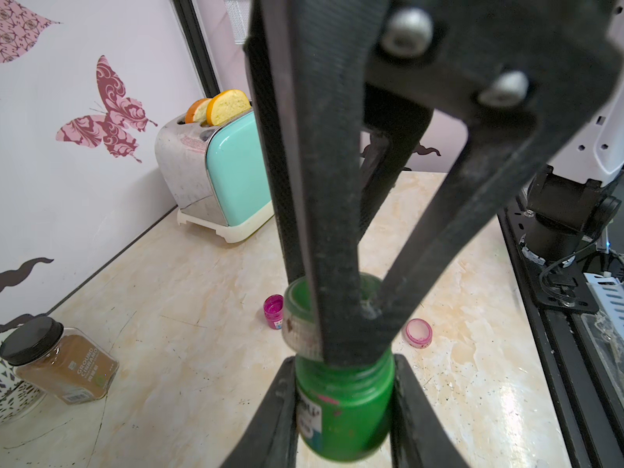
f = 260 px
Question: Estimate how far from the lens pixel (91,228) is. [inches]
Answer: 21.8 in

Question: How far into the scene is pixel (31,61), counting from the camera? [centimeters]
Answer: 45.2 cm

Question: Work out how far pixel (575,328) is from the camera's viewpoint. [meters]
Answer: 0.302 m

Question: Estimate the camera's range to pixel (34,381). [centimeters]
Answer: 30.5 cm

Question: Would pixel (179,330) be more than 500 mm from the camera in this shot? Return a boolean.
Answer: false

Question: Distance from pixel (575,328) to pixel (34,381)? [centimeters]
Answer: 61.5 cm

